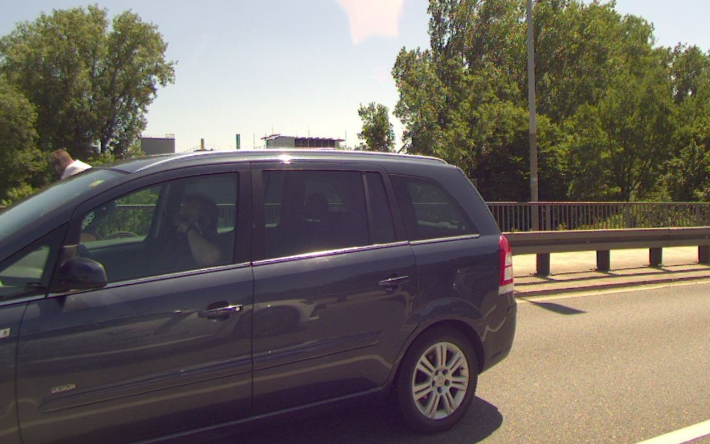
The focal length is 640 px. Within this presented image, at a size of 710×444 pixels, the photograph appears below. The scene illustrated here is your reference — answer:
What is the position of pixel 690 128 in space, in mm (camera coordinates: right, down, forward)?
(21915, -5880, 42079)

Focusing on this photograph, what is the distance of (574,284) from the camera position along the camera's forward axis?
29.6 feet

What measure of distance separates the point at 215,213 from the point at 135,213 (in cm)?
160

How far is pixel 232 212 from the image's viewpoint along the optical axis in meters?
4.59

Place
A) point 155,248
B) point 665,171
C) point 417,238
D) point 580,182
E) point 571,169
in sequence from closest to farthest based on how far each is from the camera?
point 155,248
point 417,238
point 665,171
point 580,182
point 571,169

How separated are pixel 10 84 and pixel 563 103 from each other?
6169 cm

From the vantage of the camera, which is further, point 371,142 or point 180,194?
point 371,142

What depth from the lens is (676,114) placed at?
4429 cm

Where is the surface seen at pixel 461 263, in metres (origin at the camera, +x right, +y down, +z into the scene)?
(0.65, 0.24, 3.96)

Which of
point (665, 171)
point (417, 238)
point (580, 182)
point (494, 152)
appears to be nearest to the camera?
point (417, 238)

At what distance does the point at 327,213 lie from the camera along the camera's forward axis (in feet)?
11.2

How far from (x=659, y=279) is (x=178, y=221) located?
338 inches

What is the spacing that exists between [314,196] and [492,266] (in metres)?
1.27

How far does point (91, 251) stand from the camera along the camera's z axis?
284 centimetres

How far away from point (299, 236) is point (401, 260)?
24.3 inches

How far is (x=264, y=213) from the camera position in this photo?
3740 millimetres

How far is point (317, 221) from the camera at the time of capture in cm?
351

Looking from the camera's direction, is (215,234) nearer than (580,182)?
Yes

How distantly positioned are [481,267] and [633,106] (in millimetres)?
47834

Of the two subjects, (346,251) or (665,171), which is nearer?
(346,251)

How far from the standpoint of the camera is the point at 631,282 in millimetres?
9462

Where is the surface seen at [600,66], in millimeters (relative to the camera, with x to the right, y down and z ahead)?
(24844, -15126, 64512)

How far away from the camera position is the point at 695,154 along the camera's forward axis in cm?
3910
